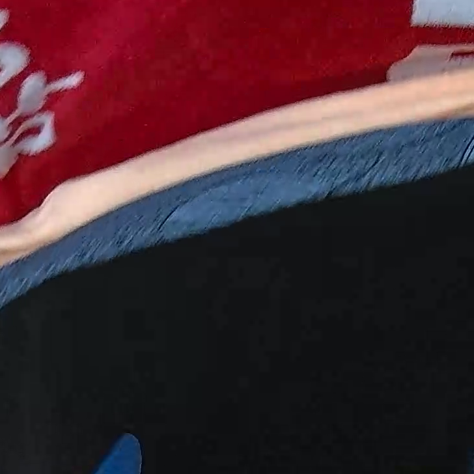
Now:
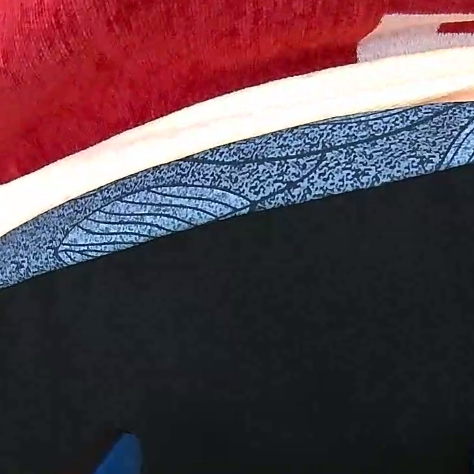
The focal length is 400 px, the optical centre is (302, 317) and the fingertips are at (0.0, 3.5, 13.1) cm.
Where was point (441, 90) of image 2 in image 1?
[455, 104]
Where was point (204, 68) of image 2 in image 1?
[273, 83]
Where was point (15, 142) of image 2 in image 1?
[99, 139]
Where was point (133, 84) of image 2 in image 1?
[215, 93]
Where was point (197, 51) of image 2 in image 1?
[270, 69]
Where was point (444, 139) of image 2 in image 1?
[461, 142]
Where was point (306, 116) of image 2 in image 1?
[350, 126]
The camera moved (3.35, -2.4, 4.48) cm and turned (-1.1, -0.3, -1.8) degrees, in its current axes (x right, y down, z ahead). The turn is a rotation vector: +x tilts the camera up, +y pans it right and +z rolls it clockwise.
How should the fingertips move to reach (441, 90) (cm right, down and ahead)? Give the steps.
Same point in image 1: (455, 104)
Lens distortion: too large to triangulate
Depth: about 15.7 cm
Right of the camera: about 6.5 cm
Down from the camera: about -10.6 cm
From the fingertips = (right, down, depth) - fingertips = (6.5, -10.6, 15.7) - (0.0, 3.5, 13.1) = (6.5, -14.1, 2.6) cm
Between the fingers? no
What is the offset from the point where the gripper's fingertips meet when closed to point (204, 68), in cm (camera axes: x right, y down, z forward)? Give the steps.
Same point in image 1: (273, 83)
Lens distortion: too large to triangulate
Depth: about 15.3 cm
Right of the camera: about -4.4 cm
Down from the camera: about -11.3 cm
From the fingertips = (right, down, depth) - fingertips = (-4.4, -11.3, 15.3) - (0.0, 3.5, 13.1) = (-4.4, -14.8, 2.2) cm
Between the fingers? no
